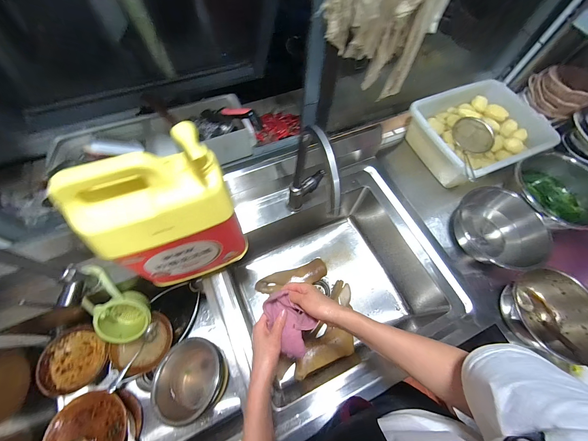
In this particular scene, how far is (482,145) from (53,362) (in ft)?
4.664

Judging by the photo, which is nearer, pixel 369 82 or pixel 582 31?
pixel 369 82

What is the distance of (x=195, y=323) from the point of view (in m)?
0.786

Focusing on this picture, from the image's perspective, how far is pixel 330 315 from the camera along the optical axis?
44.4 centimetres

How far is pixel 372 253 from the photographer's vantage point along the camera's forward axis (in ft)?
2.970

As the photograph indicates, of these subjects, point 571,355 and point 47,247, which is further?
point 47,247

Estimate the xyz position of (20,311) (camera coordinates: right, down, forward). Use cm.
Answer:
(-72.3, 24.2, 65.4)

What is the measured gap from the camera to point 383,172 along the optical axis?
32.89 inches

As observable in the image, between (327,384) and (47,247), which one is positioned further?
(47,247)

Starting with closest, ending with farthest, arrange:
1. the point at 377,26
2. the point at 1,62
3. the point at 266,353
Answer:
the point at 266,353
the point at 377,26
the point at 1,62

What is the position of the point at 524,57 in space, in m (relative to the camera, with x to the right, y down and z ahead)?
(0.826, -0.583, 0.887)

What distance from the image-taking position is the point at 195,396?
2.256 ft

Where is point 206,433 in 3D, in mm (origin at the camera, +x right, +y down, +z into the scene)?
(-238, 579, 670)

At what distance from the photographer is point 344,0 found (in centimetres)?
42.2

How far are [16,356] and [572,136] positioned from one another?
183.9 centimetres

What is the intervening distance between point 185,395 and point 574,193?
1280 mm

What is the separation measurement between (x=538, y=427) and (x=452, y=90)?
0.900m

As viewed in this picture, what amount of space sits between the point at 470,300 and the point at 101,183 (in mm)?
828

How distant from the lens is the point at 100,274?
611 mm

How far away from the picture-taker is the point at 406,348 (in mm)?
381

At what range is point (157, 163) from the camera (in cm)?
37.1

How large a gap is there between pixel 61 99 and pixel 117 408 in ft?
2.936

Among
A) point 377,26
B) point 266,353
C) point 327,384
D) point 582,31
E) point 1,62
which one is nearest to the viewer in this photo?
point 266,353
